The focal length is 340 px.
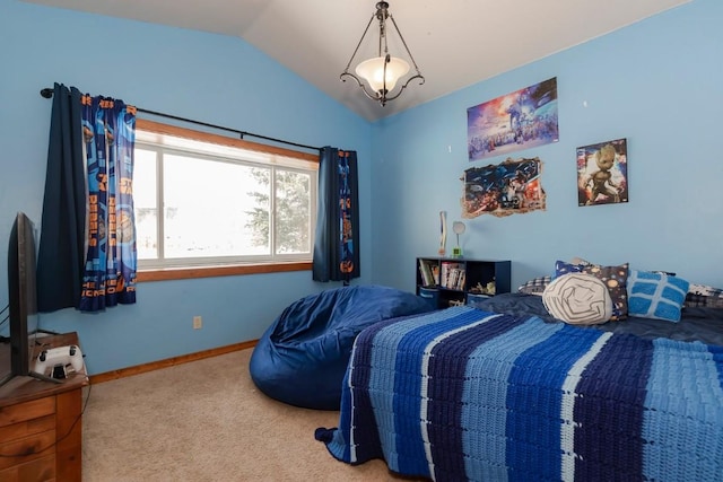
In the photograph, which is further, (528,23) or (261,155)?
(261,155)

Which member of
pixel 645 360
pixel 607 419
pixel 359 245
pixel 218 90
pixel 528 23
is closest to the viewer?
pixel 607 419

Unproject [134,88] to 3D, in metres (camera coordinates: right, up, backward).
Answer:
(-1.77, 1.19, -2.69)

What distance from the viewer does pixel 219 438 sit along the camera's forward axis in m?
1.79

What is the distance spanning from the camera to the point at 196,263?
3.15 m

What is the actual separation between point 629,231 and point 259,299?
10.3 feet

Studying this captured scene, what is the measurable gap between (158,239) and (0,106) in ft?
4.16

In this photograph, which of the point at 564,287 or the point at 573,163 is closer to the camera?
the point at 564,287

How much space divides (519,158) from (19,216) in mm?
3241

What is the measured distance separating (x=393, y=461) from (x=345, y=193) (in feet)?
9.45

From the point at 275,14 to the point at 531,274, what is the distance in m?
3.10

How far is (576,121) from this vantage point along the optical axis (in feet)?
8.84

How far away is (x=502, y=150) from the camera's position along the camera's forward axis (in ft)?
10.3

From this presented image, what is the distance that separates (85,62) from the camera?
249cm

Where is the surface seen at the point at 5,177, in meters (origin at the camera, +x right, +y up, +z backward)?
(-2.30, 0.41, -2.22)

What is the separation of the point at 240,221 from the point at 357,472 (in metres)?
2.59

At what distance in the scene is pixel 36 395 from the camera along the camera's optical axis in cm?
124

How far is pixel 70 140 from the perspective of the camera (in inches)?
91.8

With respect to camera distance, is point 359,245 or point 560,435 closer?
point 560,435

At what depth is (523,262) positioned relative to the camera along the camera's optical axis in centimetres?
301

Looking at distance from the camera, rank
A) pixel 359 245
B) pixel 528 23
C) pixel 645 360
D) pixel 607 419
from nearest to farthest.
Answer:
1. pixel 607 419
2. pixel 645 360
3. pixel 528 23
4. pixel 359 245

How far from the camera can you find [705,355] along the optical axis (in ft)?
4.09

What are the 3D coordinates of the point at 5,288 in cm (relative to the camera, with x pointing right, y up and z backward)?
(-232, -31, -224)
